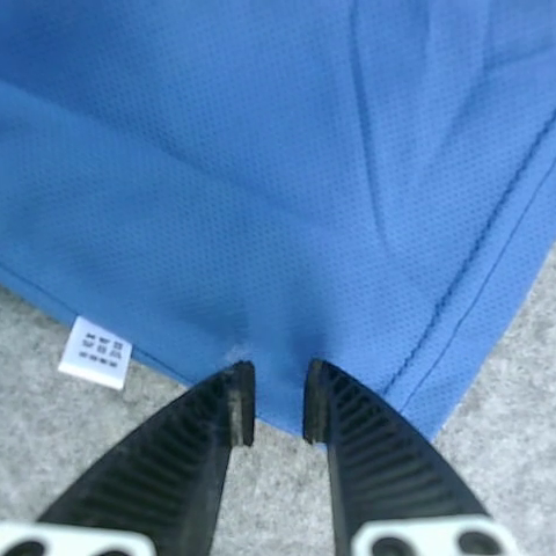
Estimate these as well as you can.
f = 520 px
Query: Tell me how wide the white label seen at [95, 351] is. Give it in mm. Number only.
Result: 17
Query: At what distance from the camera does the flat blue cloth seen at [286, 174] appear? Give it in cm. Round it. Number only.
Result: 14
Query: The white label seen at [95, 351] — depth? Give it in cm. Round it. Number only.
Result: 15
